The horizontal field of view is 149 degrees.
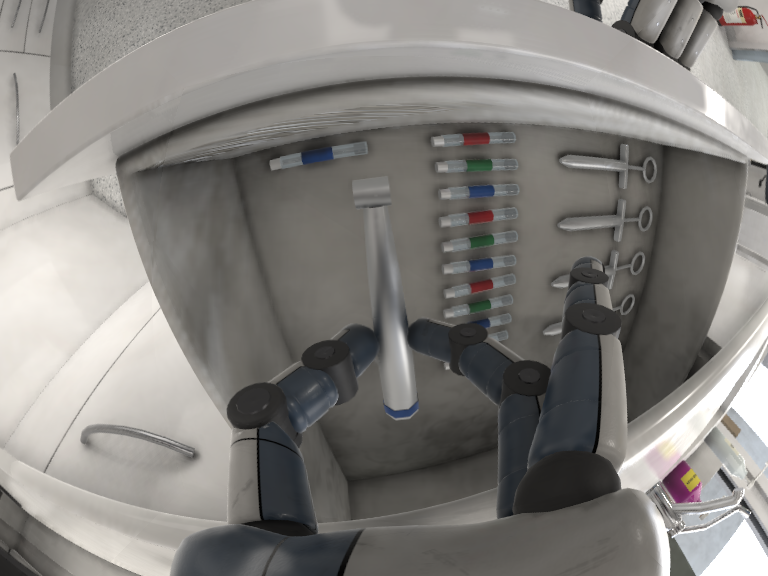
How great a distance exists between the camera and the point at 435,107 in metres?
0.095

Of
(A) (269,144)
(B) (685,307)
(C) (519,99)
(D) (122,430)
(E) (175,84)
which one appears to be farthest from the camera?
(B) (685,307)

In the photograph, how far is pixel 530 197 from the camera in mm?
210

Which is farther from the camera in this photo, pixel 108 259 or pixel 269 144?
pixel 108 259

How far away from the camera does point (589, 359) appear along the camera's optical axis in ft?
0.170

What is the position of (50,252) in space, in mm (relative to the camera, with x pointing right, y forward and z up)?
(-872, 409, 93)

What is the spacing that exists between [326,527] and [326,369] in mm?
90

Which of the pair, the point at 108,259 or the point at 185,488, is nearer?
the point at 185,488

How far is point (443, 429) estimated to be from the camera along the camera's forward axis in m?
0.319

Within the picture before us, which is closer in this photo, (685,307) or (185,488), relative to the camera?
(185,488)

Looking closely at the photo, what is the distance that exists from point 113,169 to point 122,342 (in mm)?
467

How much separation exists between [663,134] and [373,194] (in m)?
0.183

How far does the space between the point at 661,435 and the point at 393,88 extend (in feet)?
0.774

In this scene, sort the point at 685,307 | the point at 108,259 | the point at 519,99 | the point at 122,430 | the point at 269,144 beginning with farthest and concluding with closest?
the point at 108,259, the point at 685,307, the point at 122,430, the point at 269,144, the point at 519,99

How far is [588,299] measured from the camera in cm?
7.6

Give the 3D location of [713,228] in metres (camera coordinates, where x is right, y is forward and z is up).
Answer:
(0.335, 0.160, 0.061)

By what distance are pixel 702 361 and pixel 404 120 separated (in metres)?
0.415

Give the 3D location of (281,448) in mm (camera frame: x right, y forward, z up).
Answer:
(-28, 70, -45)

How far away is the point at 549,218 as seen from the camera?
22.0 centimetres

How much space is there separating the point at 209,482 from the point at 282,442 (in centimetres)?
17.8

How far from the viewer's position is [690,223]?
7.49 inches

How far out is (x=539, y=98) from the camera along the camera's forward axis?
0.078 metres

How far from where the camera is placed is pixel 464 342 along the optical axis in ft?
0.352
